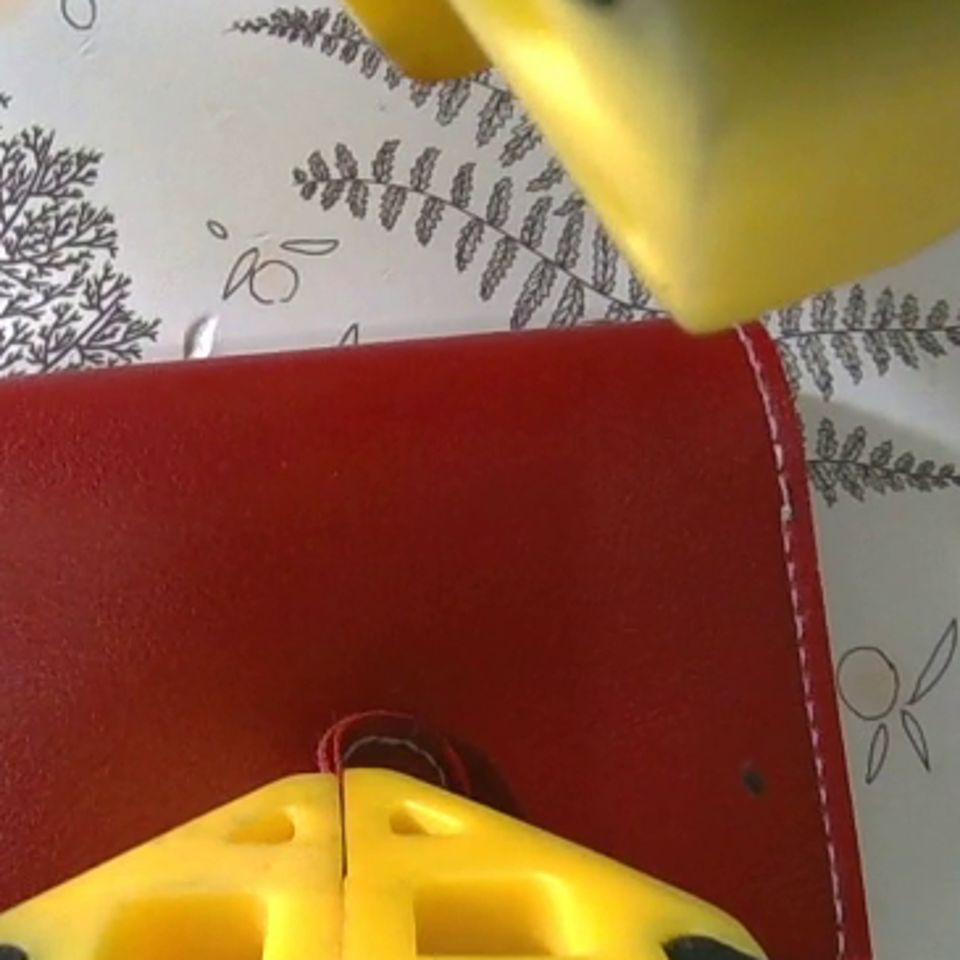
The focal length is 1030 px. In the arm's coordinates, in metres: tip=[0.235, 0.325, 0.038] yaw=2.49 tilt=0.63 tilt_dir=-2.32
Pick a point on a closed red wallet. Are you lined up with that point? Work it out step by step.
Closed red wallet: pixel (293, 595)
Going straight down, the gripper lands at: (323, 786)
Offset right in the image ≈ -0.004 m
Offset up in the image ≈ 0.021 m
Image right, in the arm's axes = (cos(yaw), sin(yaw)) = (cos(2.49), sin(2.49)) = (-0.795, 0.606)
Image up, in the arm's axes = (-sin(yaw), cos(yaw)) = (-0.606, -0.795)
Move = offset right * image right + offset up * image up = -0.004 * (-0.795, 0.606) + 0.021 * (-0.606, -0.795) = (-0.010, -0.019) m
Goal = tip + move = (0.235, 0.325) + (-0.010, -0.019) = (0.225, 0.306) m
Distance to move = sqrt((-0.010)^2 + (-0.019)^2) = 0.021 m
Lined up (within 0.02 m)? 0.021 >= 0.02, so no
